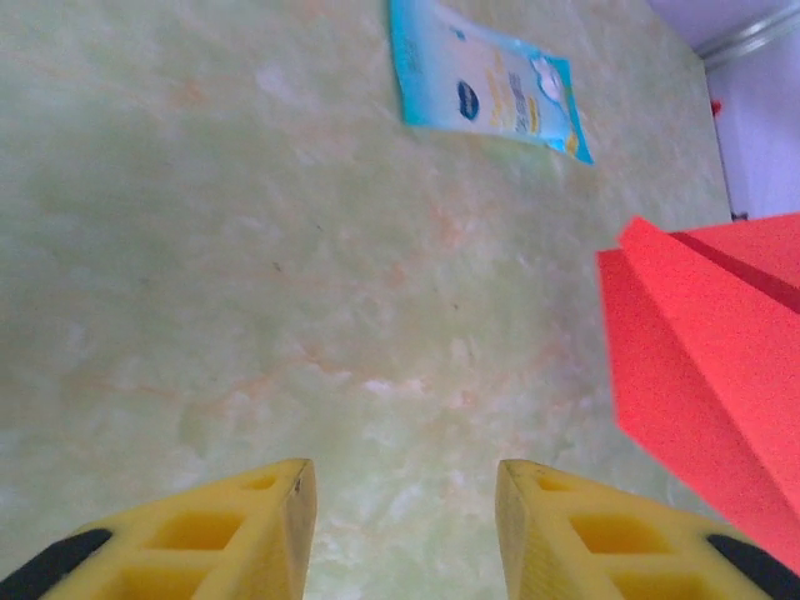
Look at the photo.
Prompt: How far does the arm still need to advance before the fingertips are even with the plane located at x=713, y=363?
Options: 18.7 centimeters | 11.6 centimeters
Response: 11.6 centimeters

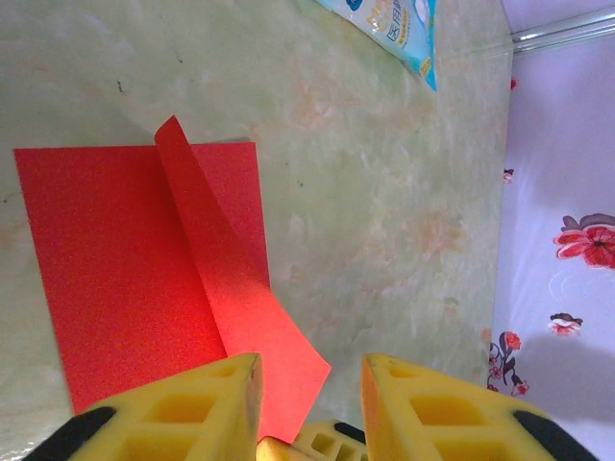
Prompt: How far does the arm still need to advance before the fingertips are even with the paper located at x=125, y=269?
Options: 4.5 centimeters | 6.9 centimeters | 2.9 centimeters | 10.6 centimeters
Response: 4.5 centimeters

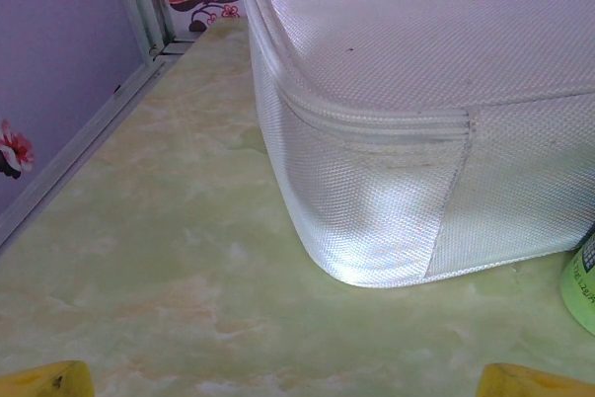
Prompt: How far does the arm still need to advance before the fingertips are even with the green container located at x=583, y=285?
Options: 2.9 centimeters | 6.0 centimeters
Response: 6.0 centimeters

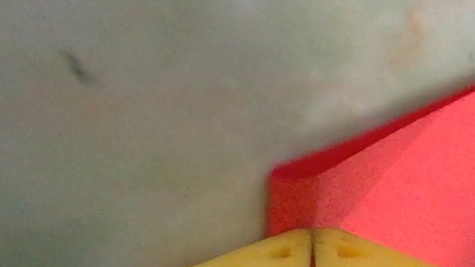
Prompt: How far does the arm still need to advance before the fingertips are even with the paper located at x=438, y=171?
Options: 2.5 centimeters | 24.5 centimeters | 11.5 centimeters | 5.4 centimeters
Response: 2.5 centimeters

